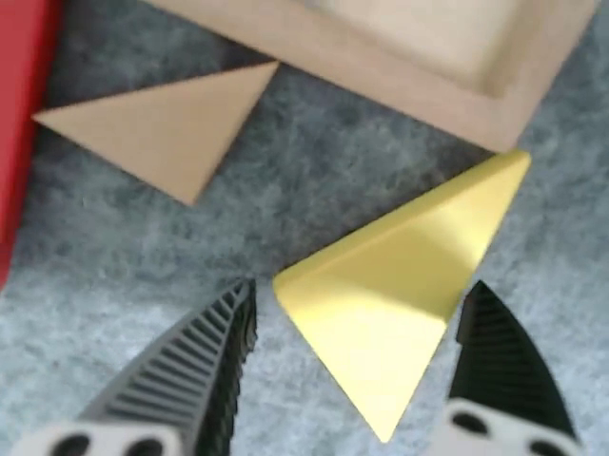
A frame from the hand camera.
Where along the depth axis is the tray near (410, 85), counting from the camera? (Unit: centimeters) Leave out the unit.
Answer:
9.7
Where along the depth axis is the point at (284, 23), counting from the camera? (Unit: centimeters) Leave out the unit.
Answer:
9.0
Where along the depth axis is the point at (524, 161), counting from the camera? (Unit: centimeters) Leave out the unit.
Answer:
10.9
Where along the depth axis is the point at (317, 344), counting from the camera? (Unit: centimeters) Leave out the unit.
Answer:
12.8
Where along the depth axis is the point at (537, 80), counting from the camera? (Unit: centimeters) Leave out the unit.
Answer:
9.9
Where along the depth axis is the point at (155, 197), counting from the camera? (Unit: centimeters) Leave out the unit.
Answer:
10.6
